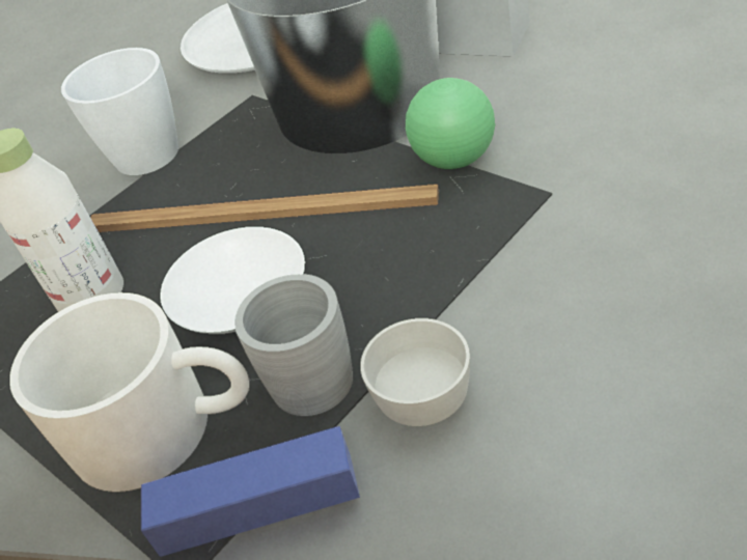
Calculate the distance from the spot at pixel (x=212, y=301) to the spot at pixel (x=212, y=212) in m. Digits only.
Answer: 0.097
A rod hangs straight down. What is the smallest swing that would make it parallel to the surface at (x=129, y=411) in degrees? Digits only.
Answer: 1
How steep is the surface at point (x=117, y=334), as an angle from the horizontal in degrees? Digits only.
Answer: 89
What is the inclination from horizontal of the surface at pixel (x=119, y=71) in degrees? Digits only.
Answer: 85
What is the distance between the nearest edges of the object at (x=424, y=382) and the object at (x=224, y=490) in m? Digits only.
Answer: 0.028
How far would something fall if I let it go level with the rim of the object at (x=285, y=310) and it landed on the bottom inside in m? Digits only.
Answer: 0.056
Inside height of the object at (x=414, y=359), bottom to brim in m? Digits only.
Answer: 0.021
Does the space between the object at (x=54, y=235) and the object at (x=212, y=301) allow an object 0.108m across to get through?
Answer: no
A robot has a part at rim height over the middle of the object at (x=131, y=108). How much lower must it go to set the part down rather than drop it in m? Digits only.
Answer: 0.075
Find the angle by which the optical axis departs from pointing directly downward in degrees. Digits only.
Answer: 47
